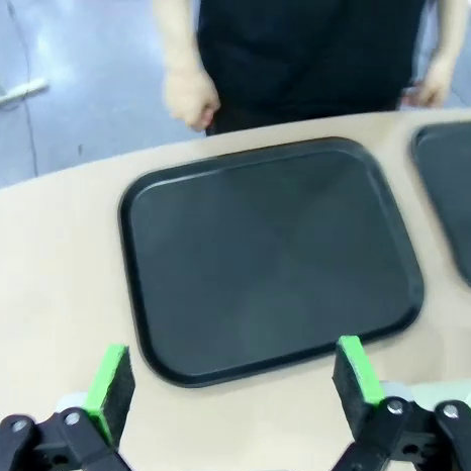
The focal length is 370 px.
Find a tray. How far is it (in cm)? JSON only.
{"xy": [266, 253], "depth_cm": 43.1}
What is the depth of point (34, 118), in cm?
153.5
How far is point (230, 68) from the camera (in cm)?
51.6
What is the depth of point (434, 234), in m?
0.446
